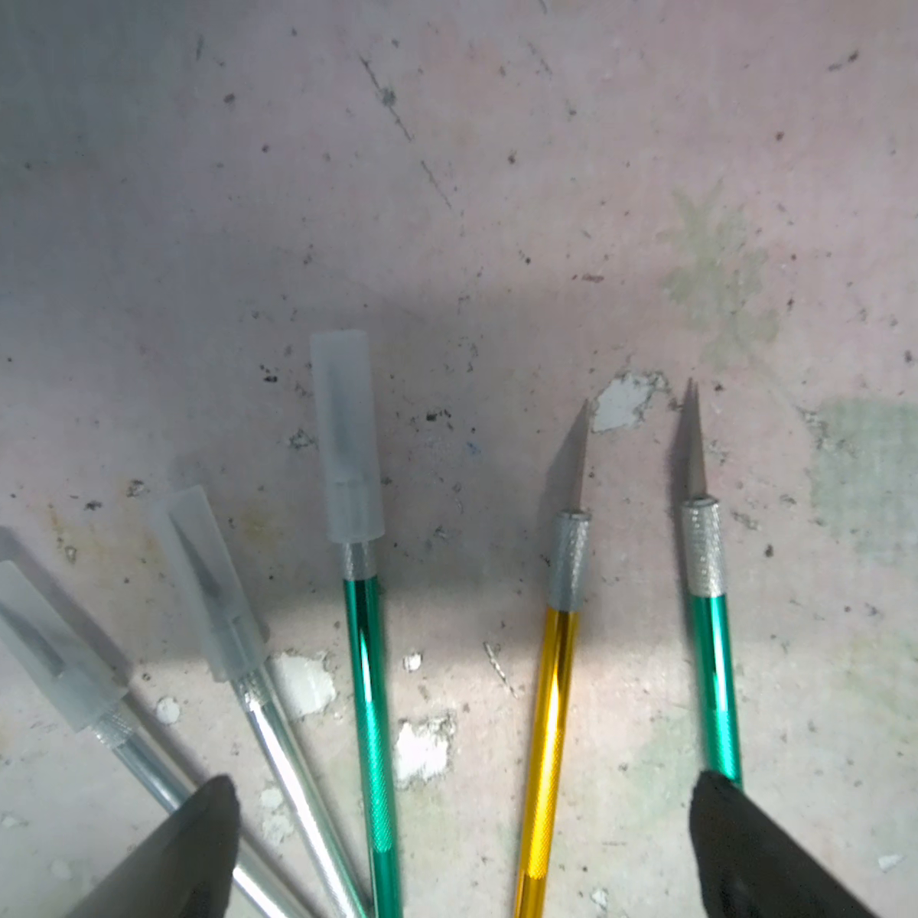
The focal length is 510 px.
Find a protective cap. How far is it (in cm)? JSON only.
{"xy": [185, 527], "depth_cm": 11.0}
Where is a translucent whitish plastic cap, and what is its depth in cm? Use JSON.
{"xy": [63, 664], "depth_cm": 11.4}
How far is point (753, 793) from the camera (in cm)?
13.0
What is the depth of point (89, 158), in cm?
10.1
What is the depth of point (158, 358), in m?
0.108
